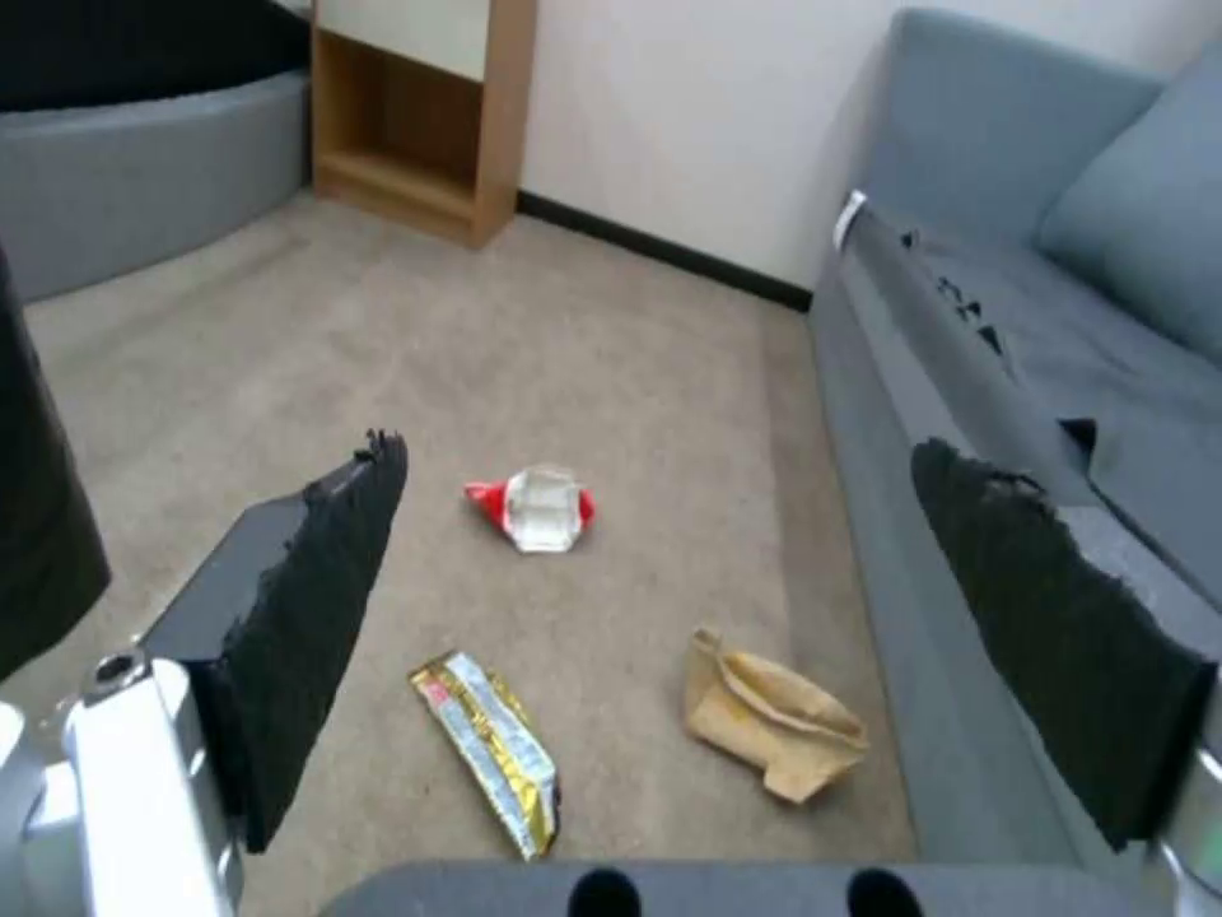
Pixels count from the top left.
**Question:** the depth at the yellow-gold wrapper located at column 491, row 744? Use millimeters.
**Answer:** around 542 mm

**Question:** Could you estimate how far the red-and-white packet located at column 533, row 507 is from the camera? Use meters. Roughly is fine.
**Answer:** around 0.76 m

